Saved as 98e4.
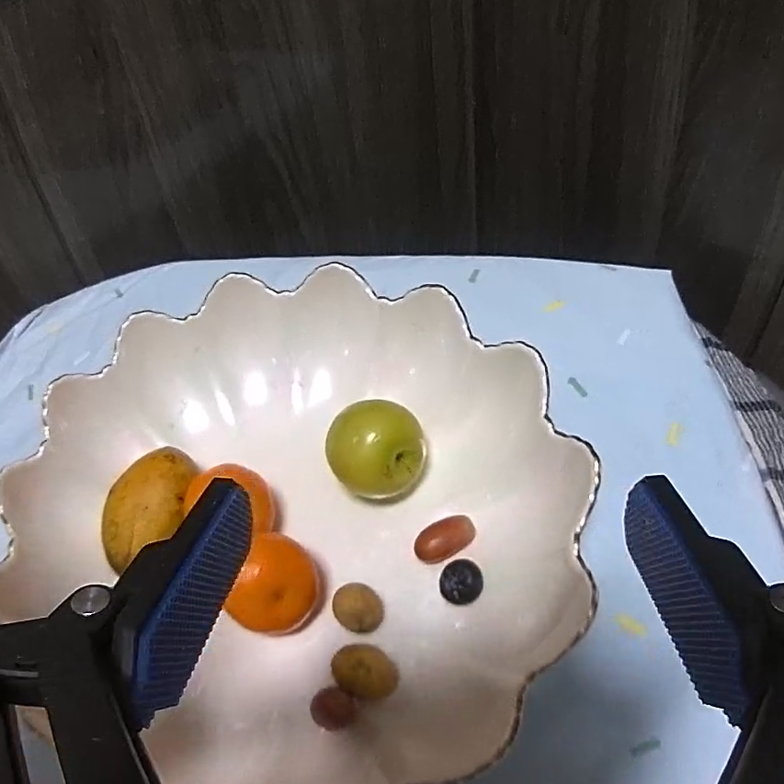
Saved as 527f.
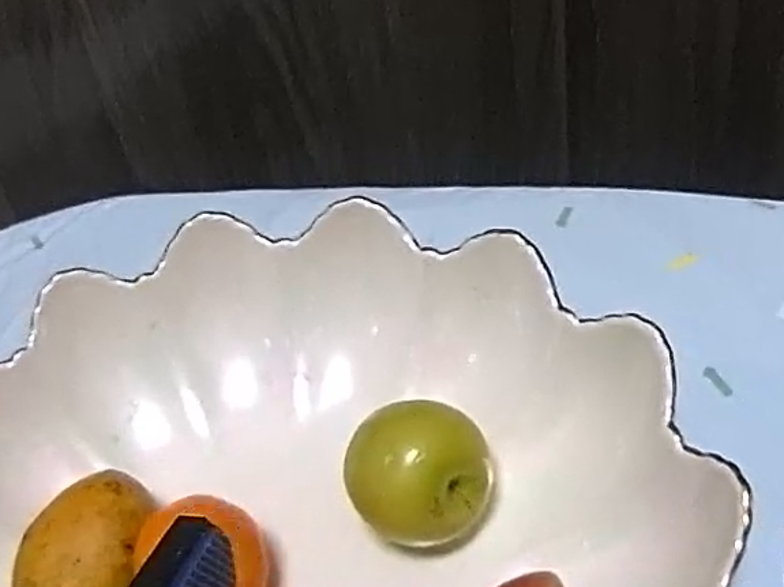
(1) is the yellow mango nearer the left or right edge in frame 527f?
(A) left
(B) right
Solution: A
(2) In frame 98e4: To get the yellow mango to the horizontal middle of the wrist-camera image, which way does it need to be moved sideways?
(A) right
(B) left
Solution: A
